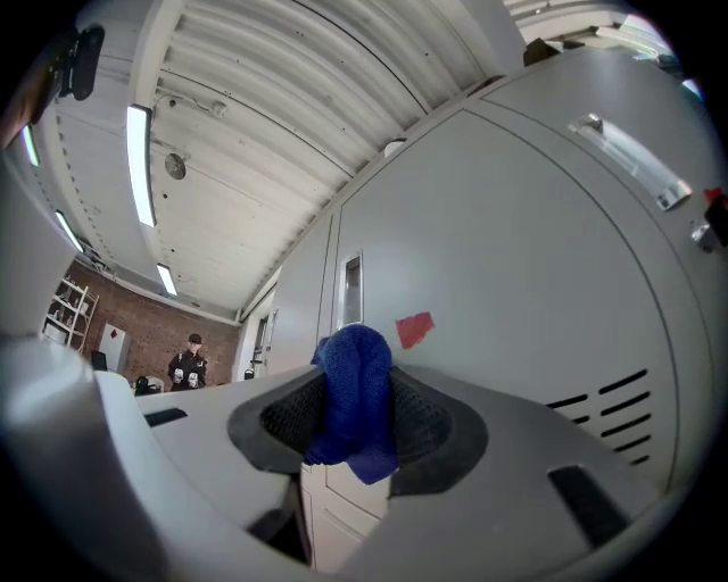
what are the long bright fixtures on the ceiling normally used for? lighting up the room
How much is the distance from the blue cloth seen at (355, 398) to pixel (243, 360)? approx 4.17 metres
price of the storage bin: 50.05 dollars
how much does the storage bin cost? the storage bin costs 50.05 dollars.
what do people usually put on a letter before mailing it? a postage stamp
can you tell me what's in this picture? it's a fisheye view from a gripper holding a blue cloth next to grey metal cabinets, with a person standing by a brick wall in the background.
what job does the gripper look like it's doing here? it seems to be picking up or moving a piece of fabric, maybe to wipe or put away.
